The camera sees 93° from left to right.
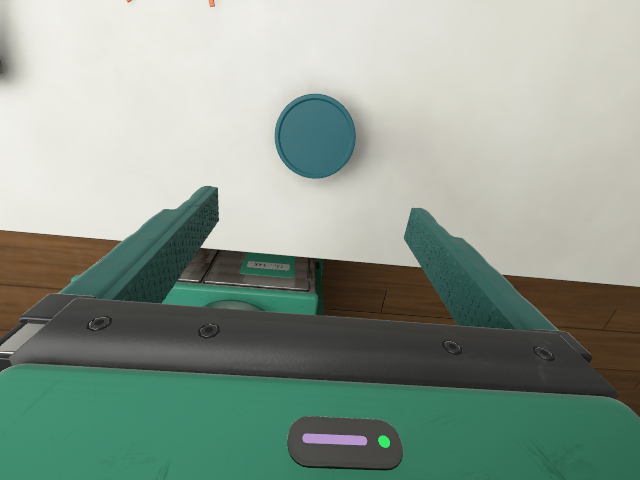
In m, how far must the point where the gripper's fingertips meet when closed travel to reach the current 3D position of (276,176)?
0.29

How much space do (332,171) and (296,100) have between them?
0.10 metres

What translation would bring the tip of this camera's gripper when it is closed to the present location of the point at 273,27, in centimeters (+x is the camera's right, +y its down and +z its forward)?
(-5.7, -25.6, 18.4)

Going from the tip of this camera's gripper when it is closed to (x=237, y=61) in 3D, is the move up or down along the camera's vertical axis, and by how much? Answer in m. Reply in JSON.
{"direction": "up", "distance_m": 0.221}

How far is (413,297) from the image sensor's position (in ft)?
4.85

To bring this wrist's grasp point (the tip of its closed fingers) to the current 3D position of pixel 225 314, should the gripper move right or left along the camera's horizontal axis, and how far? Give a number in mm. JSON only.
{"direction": "left", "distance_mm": 20}

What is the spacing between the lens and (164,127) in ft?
1.44

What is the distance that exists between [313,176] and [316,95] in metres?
0.10

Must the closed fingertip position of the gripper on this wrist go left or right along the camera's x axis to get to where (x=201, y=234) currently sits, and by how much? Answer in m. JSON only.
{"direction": "left", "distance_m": 0.063}

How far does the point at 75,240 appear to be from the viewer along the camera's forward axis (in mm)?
1294

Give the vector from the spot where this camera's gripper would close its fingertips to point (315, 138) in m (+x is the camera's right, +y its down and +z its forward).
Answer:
(-0.003, -0.113, 0.184)

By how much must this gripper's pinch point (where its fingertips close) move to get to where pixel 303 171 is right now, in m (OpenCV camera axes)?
(-0.019, -0.074, 0.202)

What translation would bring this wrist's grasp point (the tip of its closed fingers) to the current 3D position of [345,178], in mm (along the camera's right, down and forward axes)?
(44, -79, 273)

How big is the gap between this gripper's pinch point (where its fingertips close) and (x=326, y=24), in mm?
319

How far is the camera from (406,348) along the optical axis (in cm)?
7.3

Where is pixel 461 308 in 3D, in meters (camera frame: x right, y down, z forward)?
(0.062, 0.030, 0.134)

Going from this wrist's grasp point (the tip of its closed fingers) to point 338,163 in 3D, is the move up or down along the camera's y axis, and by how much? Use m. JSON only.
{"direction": "up", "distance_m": 0.084}

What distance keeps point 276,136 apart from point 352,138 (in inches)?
3.83

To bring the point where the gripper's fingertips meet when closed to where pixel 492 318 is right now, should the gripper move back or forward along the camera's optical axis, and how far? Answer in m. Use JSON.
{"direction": "back", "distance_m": 0.093}

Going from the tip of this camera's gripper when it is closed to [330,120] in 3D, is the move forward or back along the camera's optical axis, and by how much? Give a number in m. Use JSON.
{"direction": "forward", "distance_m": 0.175}
